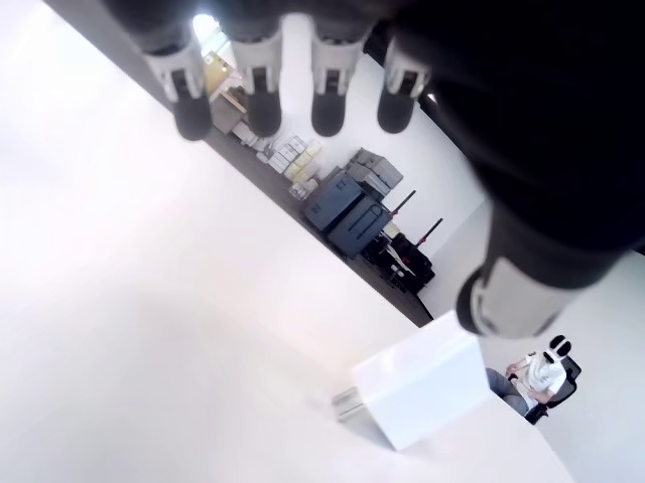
Q: Tell me how far into the scene the charger near (423, 395) sits, measured from the camera. Answer in inches. No need to be exact. Reply in plain English.
A: The distance between the lens and the charger near (423, 395) is 7 inches.
Q: depth check: pixel (381, 439) vs pixel (546, 404), which is farther
Reply in plain English.
A: Seen from the camera, of pixel (381, 439) and pixel (546, 404) the further one is pixel (546, 404).
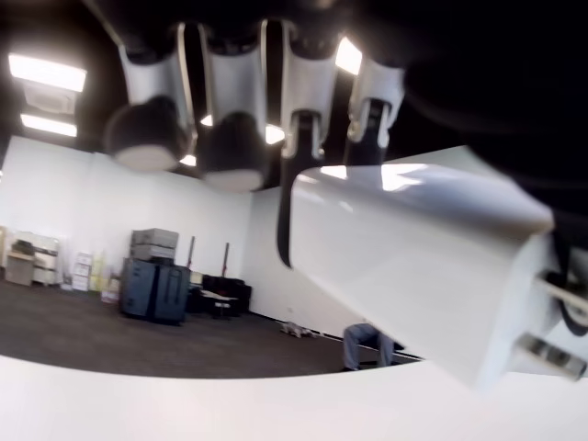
Q: Tell me how far into the scene pixel (356, 358) sits, measured from the camera. Answer in inches. No need to be exact. Reply in plain English.
A: The distance between the lens and pixel (356, 358) is 125 inches.
Q: depth check: pixel (370, 359) vs pixel (162, 385), which is farther
Reply in plain English.
A: Seen from the camera, of pixel (370, 359) and pixel (162, 385) the further one is pixel (370, 359).
